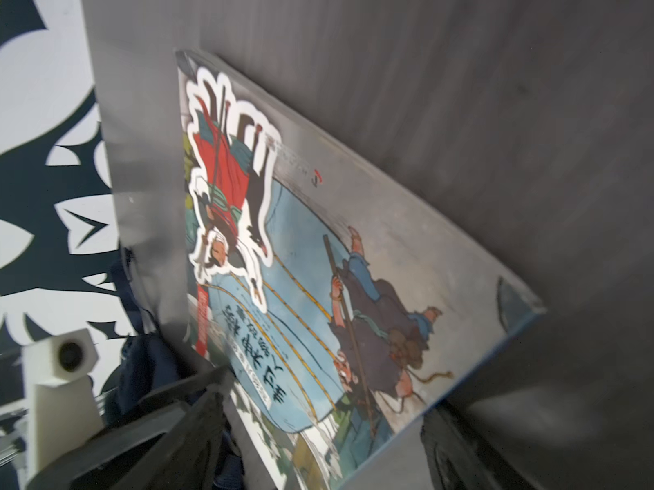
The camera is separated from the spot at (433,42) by 6.6 centimetres.
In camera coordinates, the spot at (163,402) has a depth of 21.2 centimetres.
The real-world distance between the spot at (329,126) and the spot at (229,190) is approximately 6.8 centimetres.
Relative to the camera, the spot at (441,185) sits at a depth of 7.2 centimetres.
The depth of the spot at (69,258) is 49.6 centimetres.
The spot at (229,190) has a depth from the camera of 13.9 centimetres.
